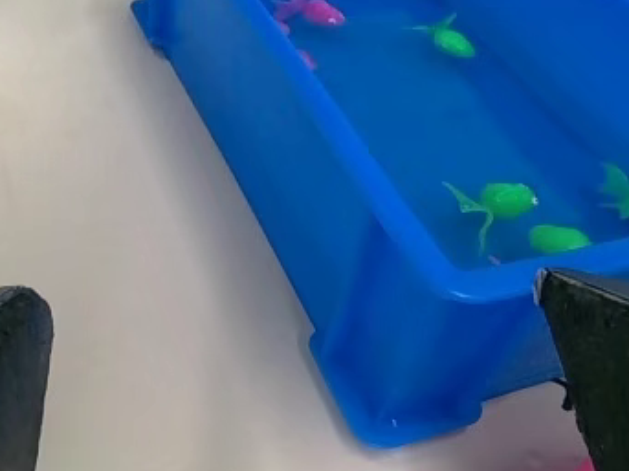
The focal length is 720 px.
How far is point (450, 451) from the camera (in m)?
0.234
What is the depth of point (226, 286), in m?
0.273
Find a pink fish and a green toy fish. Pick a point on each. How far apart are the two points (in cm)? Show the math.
Pink fish: at (314, 11), depth ≈ 39.3 cm
Green toy fish: at (444, 35), depth ≈ 39.9 cm
Gap across the image ≈ 7.4 cm
Depth gap = 39.9 − 39.3 = 0.6 cm
Total distance = √(gap across the image² + depth gap²) = √(7.4² + 0.6²) = 7.4 cm
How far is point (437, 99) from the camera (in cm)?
35.9
